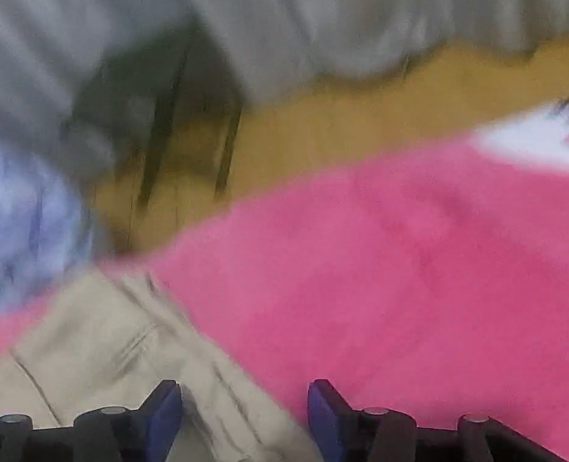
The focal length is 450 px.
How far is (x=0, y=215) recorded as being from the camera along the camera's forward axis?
56.7 cm

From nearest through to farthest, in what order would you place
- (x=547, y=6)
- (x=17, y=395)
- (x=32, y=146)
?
(x=17, y=395) → (x=547, y=6) → (x=32, y=146)

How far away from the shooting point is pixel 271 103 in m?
1.049

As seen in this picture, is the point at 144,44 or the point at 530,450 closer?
the point at 530,450

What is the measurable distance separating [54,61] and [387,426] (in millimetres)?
1080

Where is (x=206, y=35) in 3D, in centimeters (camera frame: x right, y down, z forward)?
(-15.9, -42.5, 89.9)

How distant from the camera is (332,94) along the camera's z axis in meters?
0.994

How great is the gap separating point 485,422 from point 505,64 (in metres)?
1.007

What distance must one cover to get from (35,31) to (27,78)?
0.116 metres

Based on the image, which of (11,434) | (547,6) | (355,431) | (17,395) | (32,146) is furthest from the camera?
(32,146)

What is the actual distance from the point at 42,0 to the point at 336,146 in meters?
0.720

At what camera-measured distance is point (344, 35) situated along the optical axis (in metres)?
0.938

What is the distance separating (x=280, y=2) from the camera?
877 millimetres

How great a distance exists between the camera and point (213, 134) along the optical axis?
41.31 inches

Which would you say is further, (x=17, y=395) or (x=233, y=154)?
(x=233, y=154)

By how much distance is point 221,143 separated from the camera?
101.4cm

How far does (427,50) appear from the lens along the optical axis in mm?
969

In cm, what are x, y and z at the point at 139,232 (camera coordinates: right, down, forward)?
(-31.3, 0.0, 94.4)

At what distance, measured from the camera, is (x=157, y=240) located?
908 millimetres

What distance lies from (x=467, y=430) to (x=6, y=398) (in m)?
0.162

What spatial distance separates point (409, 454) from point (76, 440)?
0.063 m

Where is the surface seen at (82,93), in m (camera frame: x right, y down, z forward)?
(-0.422, -0.306, 0.865)

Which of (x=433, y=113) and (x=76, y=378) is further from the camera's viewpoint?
(x=433, y=113)
